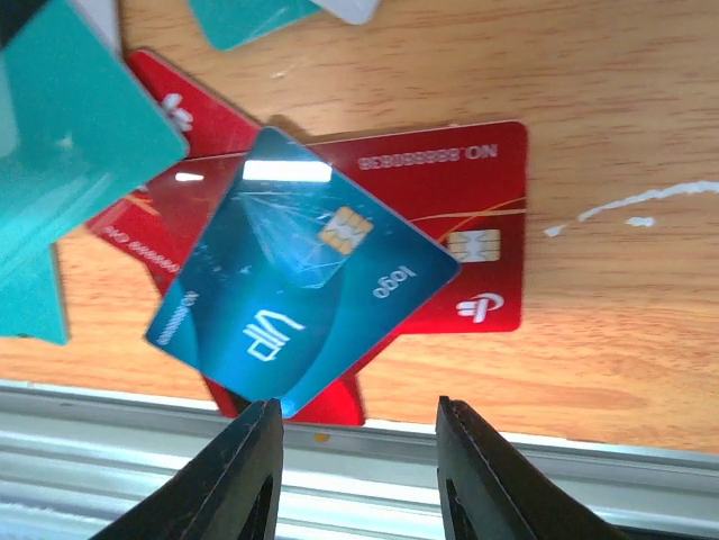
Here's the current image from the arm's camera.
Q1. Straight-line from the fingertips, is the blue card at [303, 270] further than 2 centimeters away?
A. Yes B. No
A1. A

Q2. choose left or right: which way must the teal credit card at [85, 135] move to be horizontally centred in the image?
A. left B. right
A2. B

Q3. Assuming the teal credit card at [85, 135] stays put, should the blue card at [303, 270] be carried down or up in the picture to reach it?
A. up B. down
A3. A

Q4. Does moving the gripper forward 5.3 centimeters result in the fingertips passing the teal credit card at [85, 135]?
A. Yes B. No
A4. A

